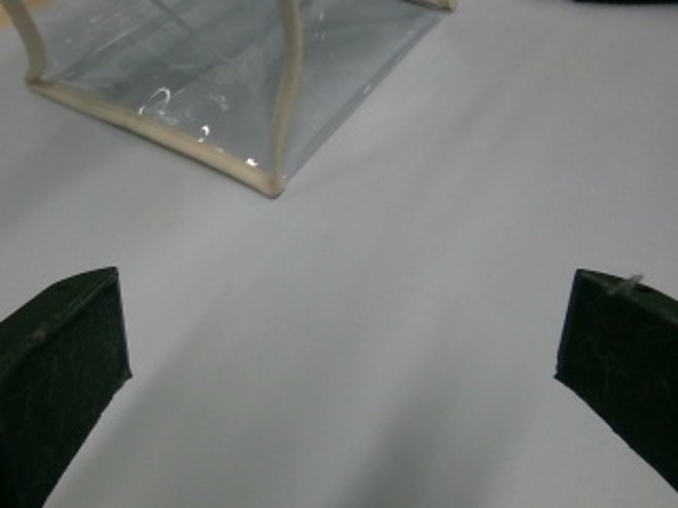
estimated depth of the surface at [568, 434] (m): 0.18
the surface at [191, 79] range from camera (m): 0.31
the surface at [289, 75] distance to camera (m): 0.21
